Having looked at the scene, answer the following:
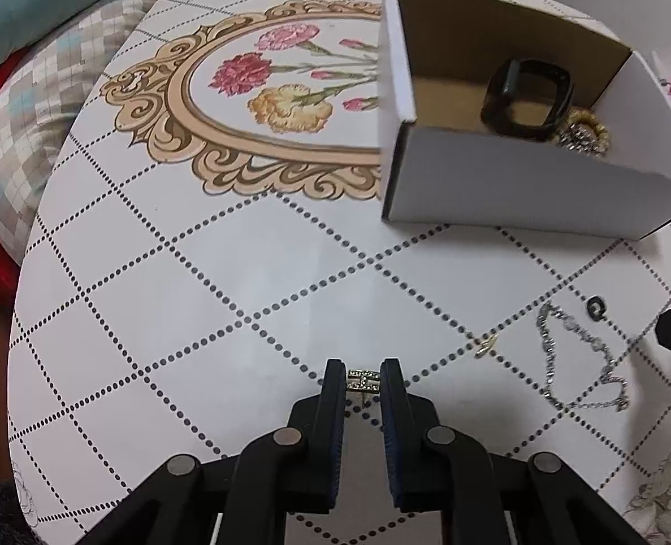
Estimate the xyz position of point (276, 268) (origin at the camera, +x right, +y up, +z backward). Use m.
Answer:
(-0.028, 0.002, -0.163)

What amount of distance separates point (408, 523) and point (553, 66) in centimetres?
27.8

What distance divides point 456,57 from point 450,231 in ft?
0.397

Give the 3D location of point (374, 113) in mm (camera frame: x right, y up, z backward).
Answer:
(22, 96, -193)

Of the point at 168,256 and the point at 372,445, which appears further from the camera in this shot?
the point at 168,256

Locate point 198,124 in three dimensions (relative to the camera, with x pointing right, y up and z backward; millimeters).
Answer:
(-89, 94, -195)

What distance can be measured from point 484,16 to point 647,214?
14.7 cm

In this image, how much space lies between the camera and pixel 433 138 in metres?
0.107

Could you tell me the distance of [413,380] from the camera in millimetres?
146

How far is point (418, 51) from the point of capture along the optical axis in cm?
18.3

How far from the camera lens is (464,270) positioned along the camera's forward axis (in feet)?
0.528

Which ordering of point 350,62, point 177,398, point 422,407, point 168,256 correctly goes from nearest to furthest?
point 422,407
point 177,398
point 168,256
point 350,62

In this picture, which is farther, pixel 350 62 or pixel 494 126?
pixel 350 62

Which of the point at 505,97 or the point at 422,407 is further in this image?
the point at 505,97

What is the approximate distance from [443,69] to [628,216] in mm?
148

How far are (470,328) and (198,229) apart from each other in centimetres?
14.4

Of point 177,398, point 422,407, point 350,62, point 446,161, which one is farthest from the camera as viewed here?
point 350,62

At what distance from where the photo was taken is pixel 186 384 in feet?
0.483

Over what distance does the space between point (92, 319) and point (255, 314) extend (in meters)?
0.098

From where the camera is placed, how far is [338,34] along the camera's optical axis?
221mm

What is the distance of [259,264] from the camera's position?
16.4 centimetres

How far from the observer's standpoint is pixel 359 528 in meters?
0.125

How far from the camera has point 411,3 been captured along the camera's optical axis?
150 millimetres
